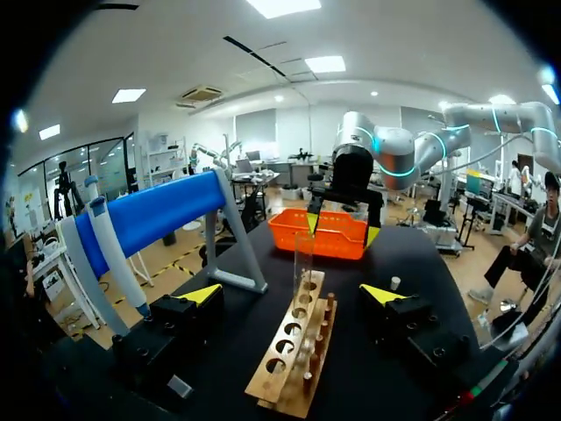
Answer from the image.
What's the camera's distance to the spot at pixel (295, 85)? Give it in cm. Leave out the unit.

314.6

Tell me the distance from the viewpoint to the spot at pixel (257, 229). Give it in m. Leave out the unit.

0.721

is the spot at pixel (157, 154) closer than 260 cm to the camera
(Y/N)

N

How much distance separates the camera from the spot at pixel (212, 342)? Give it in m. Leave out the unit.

0.261

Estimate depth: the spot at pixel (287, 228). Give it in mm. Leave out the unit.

524

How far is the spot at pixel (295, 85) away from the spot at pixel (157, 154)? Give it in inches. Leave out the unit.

141.4

